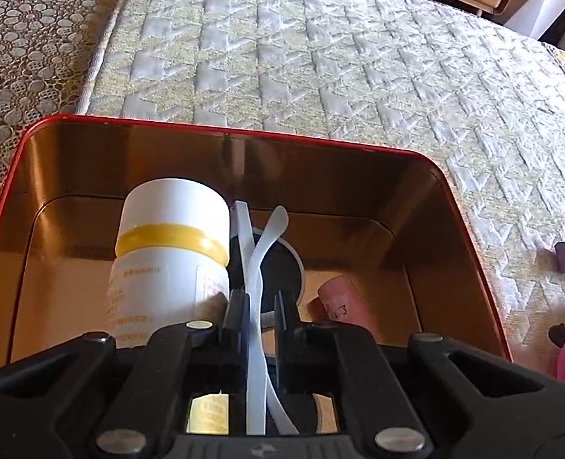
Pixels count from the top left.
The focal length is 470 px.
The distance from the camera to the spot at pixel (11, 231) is 152 millimetres.
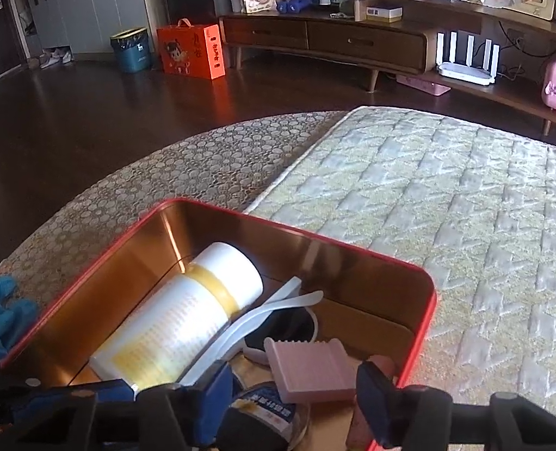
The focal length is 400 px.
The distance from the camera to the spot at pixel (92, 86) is 2533 millimetres.
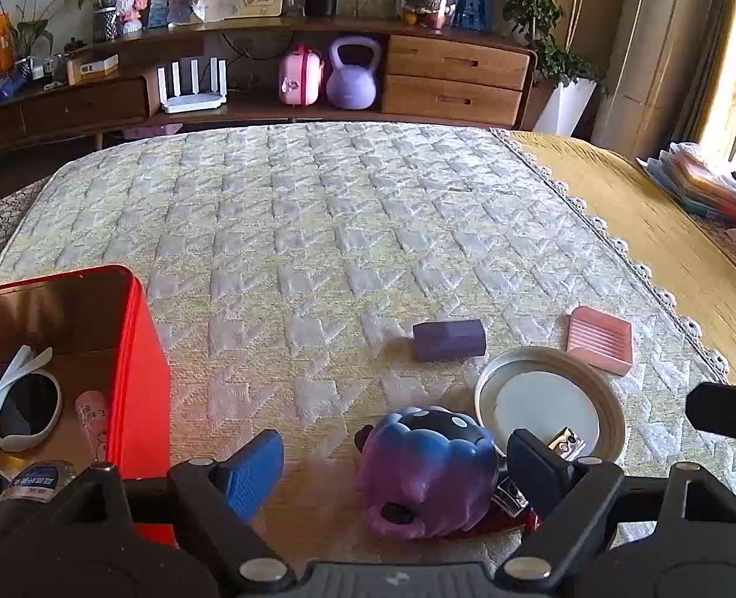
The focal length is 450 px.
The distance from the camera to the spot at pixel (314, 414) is 206 millimetres.
